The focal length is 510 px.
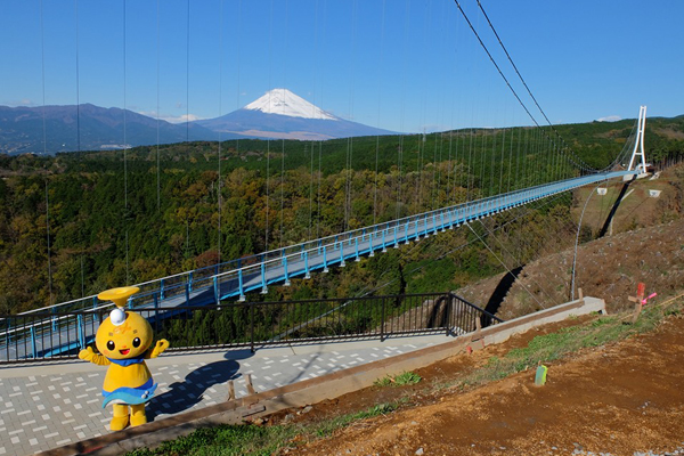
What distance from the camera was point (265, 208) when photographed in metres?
40.8

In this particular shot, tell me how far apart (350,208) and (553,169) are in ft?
86.1

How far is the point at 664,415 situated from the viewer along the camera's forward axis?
4633 mm

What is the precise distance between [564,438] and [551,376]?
5.28 feet

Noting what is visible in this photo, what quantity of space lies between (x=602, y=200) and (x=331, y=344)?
2105 inches

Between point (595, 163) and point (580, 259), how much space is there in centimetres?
4182

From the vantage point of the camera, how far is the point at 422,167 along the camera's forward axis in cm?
5009

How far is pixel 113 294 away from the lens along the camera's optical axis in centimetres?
493

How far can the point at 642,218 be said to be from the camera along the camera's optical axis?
153 ft

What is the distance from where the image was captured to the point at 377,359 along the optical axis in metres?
7.32

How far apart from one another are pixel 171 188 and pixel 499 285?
1042 inches

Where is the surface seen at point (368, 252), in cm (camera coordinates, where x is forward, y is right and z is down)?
(1628, 86, 79)

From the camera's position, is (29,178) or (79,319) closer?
(79,319)

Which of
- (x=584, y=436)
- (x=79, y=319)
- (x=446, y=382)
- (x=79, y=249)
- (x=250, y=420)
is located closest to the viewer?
(x=584, y=436)

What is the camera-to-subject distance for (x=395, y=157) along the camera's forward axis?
60.9 metres

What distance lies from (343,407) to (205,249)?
32.2 m

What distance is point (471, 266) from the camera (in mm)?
41250

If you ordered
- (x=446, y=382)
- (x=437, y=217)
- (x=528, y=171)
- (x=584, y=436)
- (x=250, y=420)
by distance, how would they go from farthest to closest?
(x=528, y=171)
(x=437, y=217)
(x=446, y=382)
(x=250, y=420)
(x=584, y=436)

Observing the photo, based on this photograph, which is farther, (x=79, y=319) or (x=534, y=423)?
(x=79, y=319)

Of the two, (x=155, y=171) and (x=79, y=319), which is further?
(x=155, y=171)

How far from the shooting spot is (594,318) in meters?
10.8

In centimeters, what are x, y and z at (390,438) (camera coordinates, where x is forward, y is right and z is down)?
(421, 40, 175)

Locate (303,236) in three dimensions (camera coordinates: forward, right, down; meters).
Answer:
(37.03, -2.80, 0.63)
